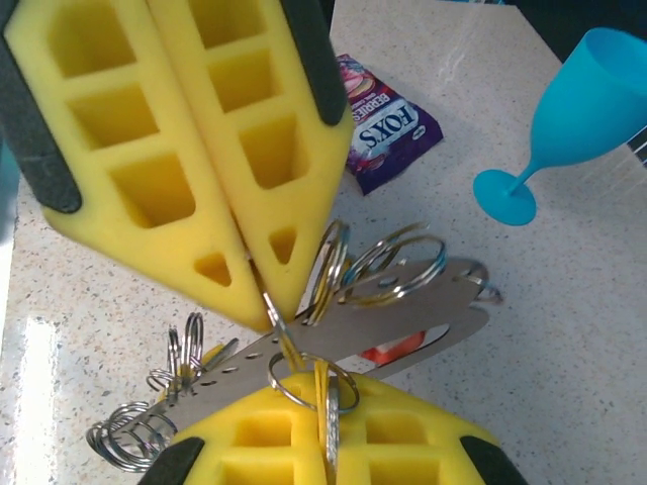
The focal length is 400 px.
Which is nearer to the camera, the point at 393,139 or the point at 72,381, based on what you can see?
the point at 72,381

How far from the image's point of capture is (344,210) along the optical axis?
0.377m

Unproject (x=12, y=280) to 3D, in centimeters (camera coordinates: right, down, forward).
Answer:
(-22.7, 2.5, 28.4)

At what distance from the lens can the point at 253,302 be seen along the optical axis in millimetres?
66

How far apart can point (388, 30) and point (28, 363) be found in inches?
22.09

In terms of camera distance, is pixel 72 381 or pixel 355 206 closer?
pixel 72 381

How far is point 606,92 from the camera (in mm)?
277

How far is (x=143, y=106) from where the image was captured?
0.205ft

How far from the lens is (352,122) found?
68 mm

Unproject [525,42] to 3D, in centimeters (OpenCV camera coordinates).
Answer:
(31.5, -32.1, 61.7)

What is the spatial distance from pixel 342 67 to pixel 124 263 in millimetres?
429

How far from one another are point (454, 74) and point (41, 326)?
0.539 m

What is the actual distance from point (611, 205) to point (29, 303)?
58.3 centimetres

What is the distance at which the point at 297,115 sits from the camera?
0.215ft

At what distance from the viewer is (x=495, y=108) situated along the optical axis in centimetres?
51.1

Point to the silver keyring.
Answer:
(336, 252)

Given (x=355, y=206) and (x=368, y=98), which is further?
(x=368, y=98)

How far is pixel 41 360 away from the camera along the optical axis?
10.33 inches
